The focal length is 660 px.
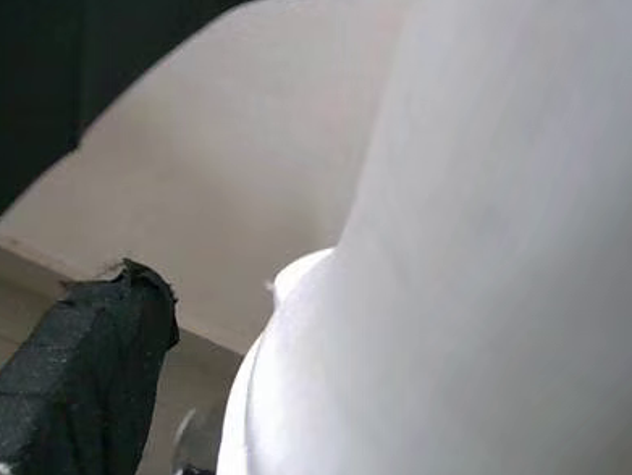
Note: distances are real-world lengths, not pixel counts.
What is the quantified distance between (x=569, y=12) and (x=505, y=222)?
25 mm

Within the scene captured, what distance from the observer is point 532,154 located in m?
0.075

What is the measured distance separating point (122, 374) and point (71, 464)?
0.014 metres

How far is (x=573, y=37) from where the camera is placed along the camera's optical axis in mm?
72

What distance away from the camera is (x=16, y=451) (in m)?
0.061

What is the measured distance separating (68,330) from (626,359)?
0.064 meters

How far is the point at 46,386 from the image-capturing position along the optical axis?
2.68 inches

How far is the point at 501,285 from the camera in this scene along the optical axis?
79 mm

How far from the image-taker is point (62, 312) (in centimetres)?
8.2

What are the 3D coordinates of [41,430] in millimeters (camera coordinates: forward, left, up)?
(65, 27, -19)

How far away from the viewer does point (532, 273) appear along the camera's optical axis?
0.077 metres

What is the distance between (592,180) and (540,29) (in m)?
0.018

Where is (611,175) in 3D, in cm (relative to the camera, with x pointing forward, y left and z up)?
(7.0, -3.2, 0.7)

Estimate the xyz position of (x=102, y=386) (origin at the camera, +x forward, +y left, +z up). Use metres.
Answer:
(0.076, 0.024, -0.017)

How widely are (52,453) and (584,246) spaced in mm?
60

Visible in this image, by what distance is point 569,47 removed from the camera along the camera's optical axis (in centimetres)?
7.2

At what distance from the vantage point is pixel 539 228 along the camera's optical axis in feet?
0.248
